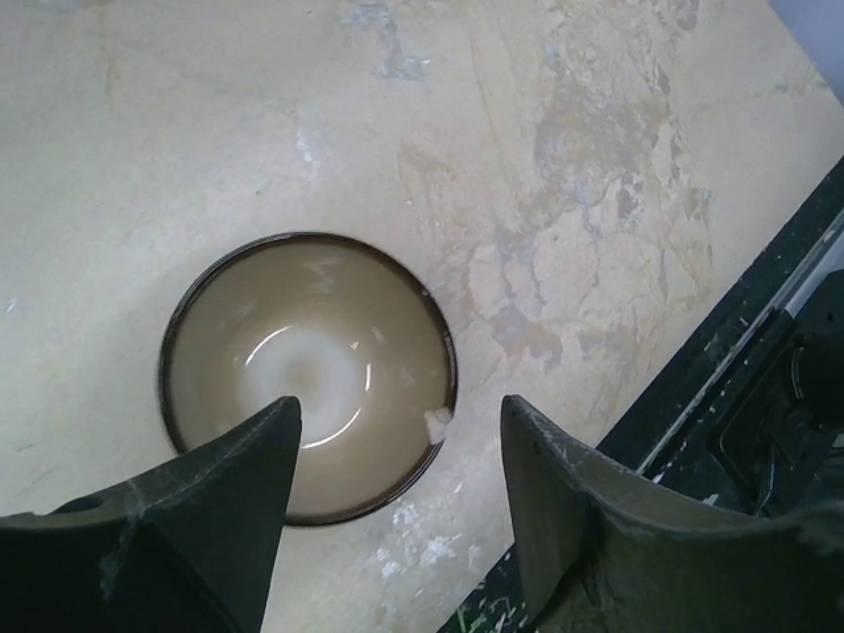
* **the brown bowl @ (314, 317) left-right relation to gripper:** left
* **the brown bowl @ (314, 317) forward separation from the gripper tips along the gripper's pointing direction:** 9.0 centimetres
